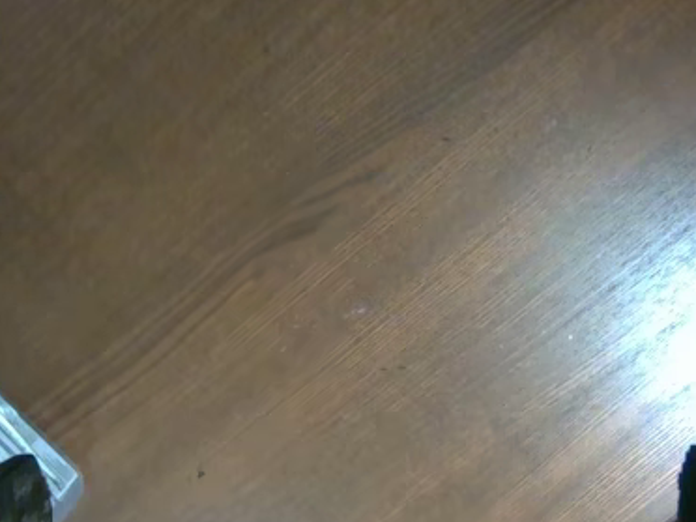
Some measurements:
sensor-to-spot at pixel [43, 373] distance (m): 0.39
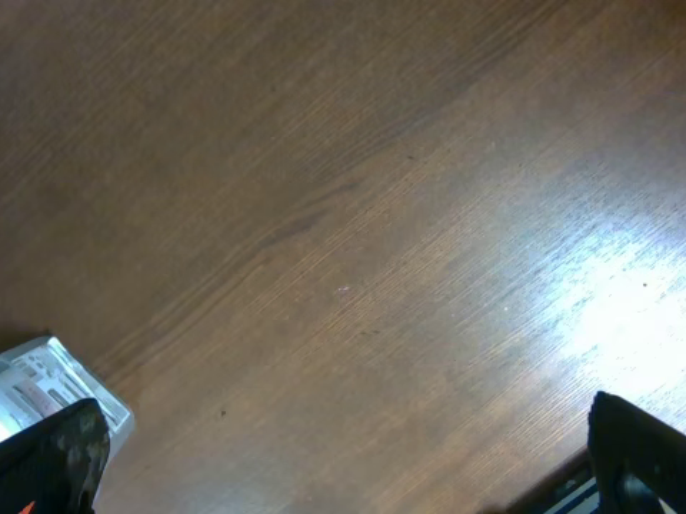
sensor-to-spot at pixel [518, 384] distance (m): 0.40
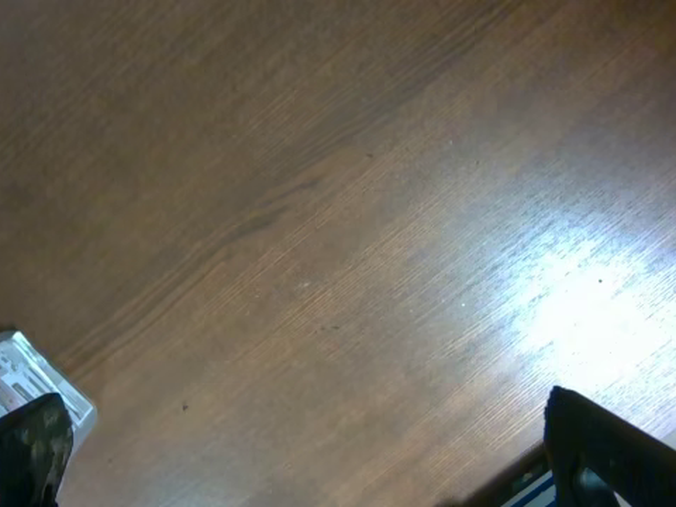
sensor-to-spot at pixel [307, 392] distance (m): 0.40
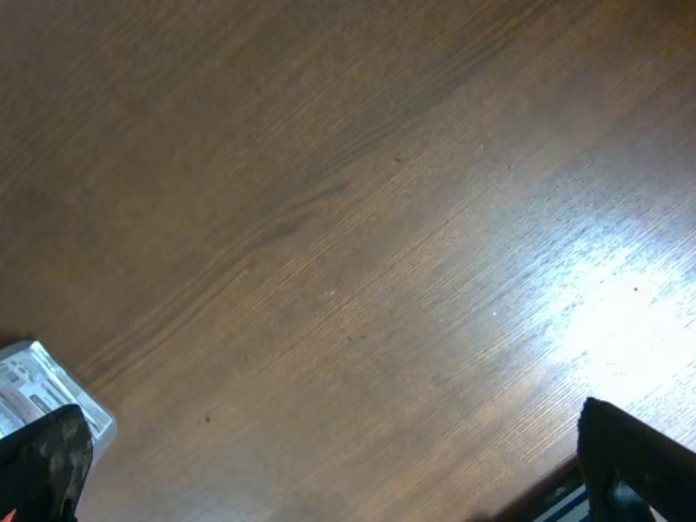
sensor-to-spot at pixel [219, 187] distance (m): 0.37
